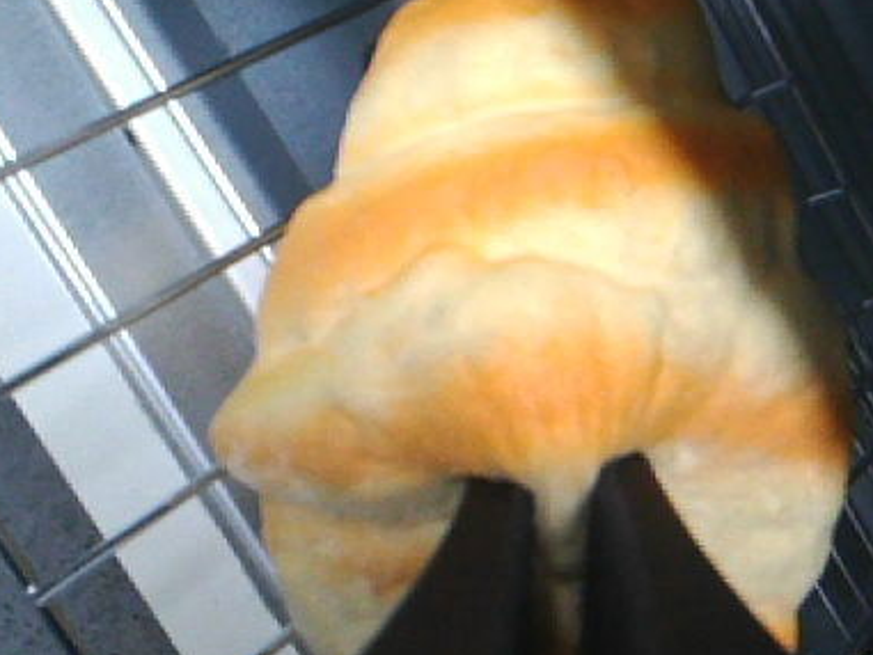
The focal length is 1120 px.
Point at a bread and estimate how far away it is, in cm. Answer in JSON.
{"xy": [541, 280], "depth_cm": 11.4}
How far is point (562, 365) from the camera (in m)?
0.110
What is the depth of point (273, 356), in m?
0.126
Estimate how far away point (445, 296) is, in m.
0.114
